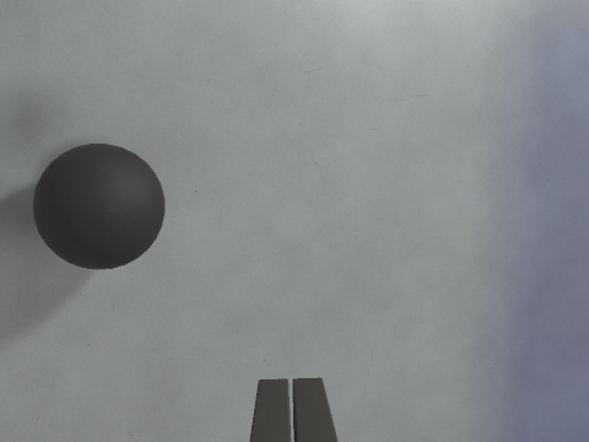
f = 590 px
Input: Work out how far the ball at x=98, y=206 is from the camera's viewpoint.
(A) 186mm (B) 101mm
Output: (A) 186mm
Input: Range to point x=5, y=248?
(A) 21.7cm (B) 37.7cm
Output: (A) 21.7cm
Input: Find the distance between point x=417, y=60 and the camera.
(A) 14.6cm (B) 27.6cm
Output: (B) 27.6cm
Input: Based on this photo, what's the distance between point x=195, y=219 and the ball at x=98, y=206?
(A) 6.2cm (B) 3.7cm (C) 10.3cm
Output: (A) 6.2cm
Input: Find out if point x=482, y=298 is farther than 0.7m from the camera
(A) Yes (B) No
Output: (B) No
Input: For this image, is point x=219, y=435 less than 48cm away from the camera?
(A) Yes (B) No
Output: (A) Yes
